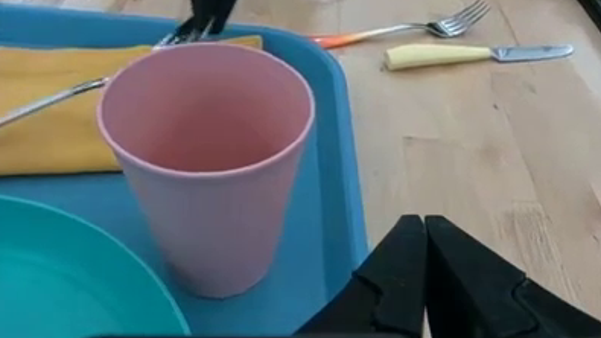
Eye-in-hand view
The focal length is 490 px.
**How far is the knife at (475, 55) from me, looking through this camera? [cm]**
44.5cm

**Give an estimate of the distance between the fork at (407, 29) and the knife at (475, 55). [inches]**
2.9in

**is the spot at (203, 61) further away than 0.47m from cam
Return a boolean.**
false

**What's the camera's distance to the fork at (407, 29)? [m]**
0.477m

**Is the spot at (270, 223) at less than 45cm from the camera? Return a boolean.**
true

